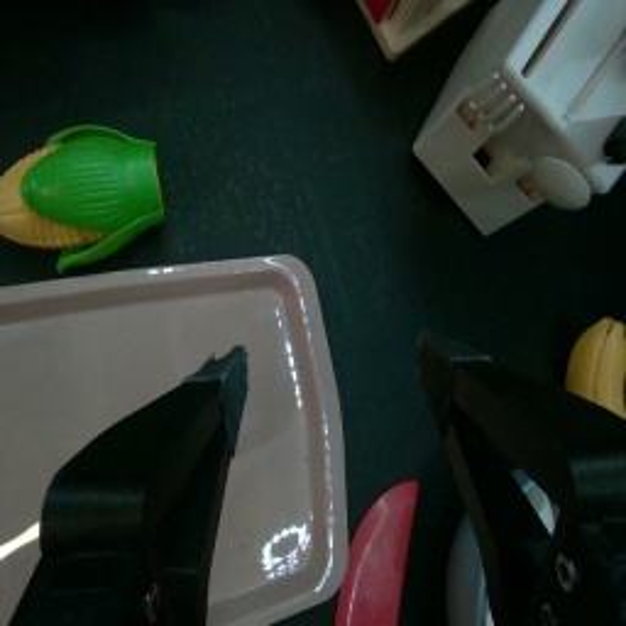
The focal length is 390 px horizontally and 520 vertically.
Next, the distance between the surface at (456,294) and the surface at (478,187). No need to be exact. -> 6 centimeters
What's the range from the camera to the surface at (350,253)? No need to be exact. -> 27 centimeters
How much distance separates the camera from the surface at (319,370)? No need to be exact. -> 24 centimeters
